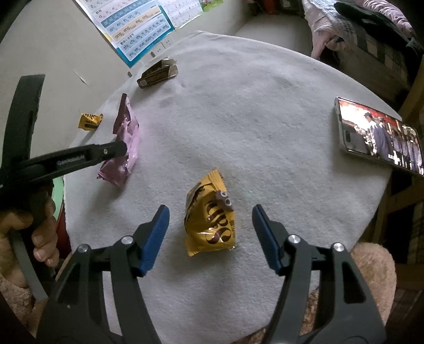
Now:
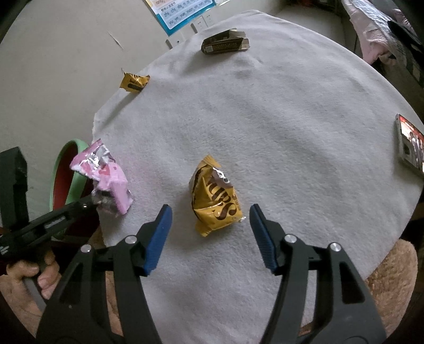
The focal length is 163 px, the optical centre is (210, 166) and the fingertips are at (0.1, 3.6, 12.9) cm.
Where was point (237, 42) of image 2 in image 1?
[165, 71]
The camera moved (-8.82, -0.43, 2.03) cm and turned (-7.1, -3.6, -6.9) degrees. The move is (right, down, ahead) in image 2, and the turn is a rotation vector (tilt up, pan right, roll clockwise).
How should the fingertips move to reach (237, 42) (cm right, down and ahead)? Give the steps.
Same point in image 1: (165, 71)
Lens distortion: too large to triangulate
Depth: about 21.7 cm
Right of the camera: about 4.5 cm
Down from the camera: about -21.4 cm
Offset = (right, down, depth) - fingertips = (4.5, -21.4, 21.7) - (0.1, 3.6, 12.9) = (4.4, -25.0, 8.8) cm
Is that point where the fingertips would close? no
